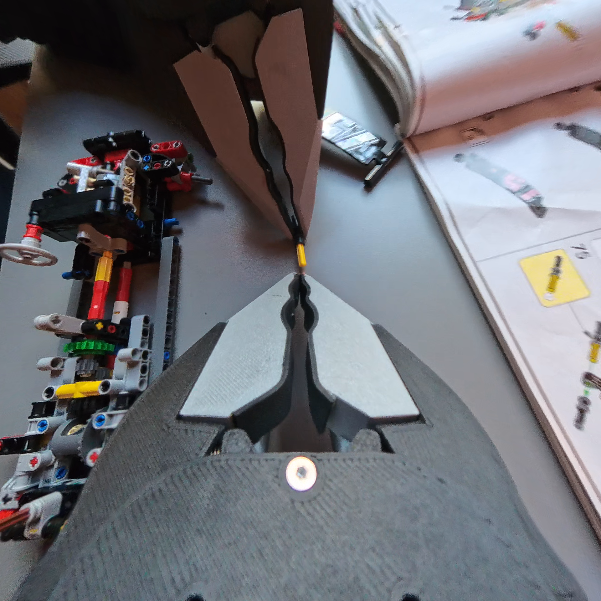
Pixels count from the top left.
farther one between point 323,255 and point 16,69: Point 16,69.
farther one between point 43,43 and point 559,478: Point 43,43.
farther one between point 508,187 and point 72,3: Point 72,3.
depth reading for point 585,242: 14 centimeters.
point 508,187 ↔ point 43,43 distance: 44 centimeters.
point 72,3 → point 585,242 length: 42 centimeters.
